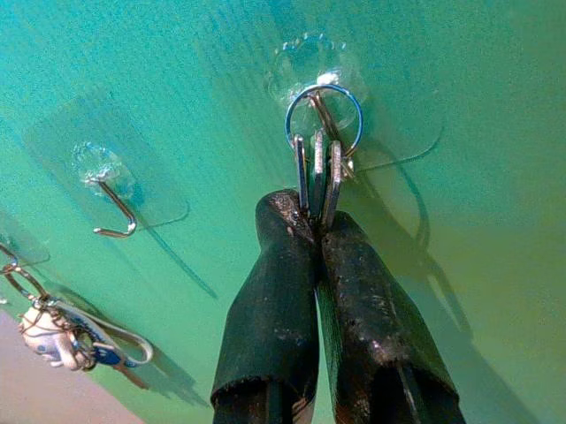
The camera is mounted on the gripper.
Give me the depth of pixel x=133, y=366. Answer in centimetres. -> 22.0 cm.
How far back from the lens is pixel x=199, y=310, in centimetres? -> The camera is 18.8 cm from pixel x=199, y=310.
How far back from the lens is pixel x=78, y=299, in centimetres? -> Estimated at 21.9 cm.
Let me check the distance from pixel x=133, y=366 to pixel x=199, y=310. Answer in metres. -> approx 0.074 m
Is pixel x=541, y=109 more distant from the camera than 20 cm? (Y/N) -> N
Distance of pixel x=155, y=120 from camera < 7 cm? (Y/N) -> N
